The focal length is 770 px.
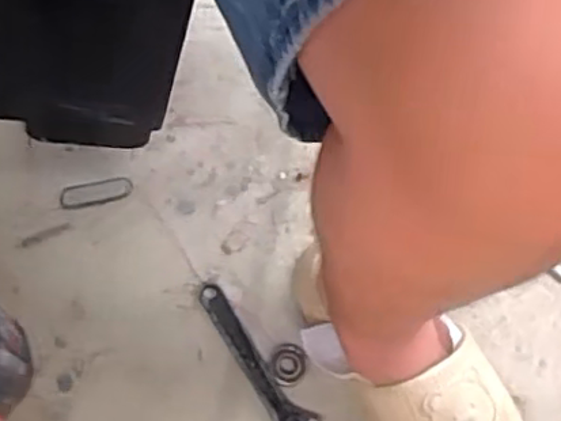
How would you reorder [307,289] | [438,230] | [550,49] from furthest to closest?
1. [307,289]
2. [438,230]
3. [550,49]

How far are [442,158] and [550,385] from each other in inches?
21.30

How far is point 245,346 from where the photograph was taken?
2.273 ft

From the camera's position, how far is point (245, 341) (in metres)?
0.696

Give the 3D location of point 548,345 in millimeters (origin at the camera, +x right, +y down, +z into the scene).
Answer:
(248, 126, 742)

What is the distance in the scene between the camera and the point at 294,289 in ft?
2.377

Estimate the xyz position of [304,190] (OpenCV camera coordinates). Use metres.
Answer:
(0.024, -0.020, 0.780)

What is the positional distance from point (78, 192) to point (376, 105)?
527 mm

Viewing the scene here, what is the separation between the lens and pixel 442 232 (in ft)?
0.919

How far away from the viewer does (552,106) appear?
23.2 cm

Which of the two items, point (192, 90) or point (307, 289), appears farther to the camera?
point (192, 90)

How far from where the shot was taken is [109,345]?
672mm

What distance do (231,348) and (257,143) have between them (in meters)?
0.223

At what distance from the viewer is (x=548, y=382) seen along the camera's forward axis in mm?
726

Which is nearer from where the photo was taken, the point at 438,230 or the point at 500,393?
the point at 438,230

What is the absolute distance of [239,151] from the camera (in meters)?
0.791

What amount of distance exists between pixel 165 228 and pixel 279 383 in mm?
183

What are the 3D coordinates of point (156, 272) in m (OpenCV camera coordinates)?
(-0.116, 0.058, 0.716)

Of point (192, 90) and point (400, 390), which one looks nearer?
point (400, 390)

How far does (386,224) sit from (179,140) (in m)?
0.501

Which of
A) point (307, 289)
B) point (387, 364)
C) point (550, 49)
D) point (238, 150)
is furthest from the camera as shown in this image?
point (238, 150)

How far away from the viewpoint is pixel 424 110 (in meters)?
0.250

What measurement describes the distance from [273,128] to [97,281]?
0.246 metres
